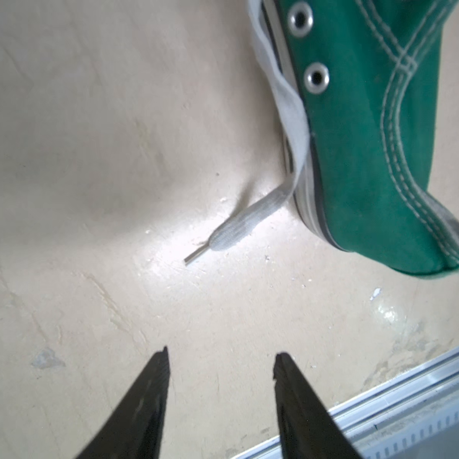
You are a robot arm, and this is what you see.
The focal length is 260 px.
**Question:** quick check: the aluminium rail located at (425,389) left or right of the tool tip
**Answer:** Right.

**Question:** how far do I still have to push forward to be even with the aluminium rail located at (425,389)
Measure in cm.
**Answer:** 9.7 centimeters.

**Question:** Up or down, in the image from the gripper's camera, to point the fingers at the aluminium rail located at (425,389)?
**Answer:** Down.

